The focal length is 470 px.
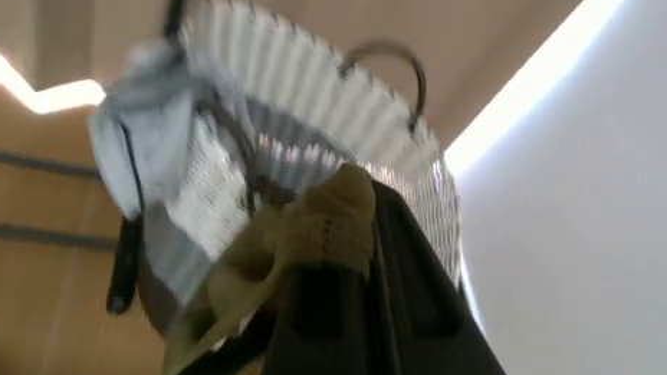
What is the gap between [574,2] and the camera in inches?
35.40

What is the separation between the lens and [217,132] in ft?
1.494

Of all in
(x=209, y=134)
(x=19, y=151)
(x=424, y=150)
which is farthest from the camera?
(x=19, y=151)

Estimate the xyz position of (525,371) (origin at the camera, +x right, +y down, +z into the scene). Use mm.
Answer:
(353, 338, 836)

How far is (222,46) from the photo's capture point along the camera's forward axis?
738 millimetres

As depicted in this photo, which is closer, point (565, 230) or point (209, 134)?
point (209, 134)

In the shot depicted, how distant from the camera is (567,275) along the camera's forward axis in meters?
0.826

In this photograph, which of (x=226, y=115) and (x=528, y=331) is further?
(x=528, y=331)

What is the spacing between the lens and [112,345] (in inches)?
27.16

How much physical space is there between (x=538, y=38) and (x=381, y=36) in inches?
12.61

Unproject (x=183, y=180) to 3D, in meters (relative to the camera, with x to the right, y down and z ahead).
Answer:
(-0.161, -0.007, 0.497)

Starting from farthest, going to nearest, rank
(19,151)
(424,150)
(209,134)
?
(19,151) → (424,150) → (209,134)

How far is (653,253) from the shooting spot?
0.719 m

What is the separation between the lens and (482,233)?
1022 millimetres

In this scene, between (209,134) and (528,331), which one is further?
(528,331)

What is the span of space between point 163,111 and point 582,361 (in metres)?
0.747

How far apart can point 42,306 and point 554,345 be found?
84.5cm

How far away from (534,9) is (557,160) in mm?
326

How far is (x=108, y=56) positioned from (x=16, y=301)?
516 mm

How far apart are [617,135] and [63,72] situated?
104.4 cm

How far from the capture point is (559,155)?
0.869 meters

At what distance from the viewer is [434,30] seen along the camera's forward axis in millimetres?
1039

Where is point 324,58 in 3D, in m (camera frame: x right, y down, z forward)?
(-0.013, -0.190, 0.699)
